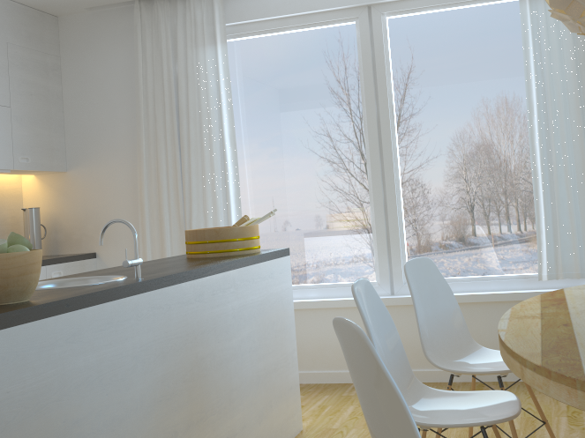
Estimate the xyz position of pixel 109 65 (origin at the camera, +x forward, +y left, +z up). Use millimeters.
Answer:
(5608, 1319, 1109)

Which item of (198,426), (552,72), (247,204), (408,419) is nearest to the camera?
(408,419)

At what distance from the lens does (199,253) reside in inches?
152

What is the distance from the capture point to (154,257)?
215 inches

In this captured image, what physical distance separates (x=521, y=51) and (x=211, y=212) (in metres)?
2.28

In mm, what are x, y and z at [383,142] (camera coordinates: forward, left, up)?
(5085, -596, 503)

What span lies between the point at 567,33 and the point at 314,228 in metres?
2.03

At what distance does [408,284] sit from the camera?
129 inches

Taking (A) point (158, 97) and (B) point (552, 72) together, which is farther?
(A) point (158, 97)

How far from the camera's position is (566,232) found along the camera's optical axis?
4602 mm

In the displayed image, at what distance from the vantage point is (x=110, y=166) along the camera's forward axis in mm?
5631

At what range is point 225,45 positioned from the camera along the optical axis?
5.31 m

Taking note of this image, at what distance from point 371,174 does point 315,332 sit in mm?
1110

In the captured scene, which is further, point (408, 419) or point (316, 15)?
point (316, 15)

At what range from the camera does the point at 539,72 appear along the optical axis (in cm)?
467

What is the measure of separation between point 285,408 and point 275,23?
8.68 feet

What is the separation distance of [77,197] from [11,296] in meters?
3.66

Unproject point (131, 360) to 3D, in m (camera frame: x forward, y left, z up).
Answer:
(2.54, 0.51, -0.45)

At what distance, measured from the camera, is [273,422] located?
12.3 feet

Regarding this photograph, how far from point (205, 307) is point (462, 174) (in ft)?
7.98

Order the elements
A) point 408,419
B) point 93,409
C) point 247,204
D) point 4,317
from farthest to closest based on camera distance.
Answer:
point 247,204, point 93,409, point 4,317, point 408,419

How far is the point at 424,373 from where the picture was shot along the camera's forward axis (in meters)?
4.99
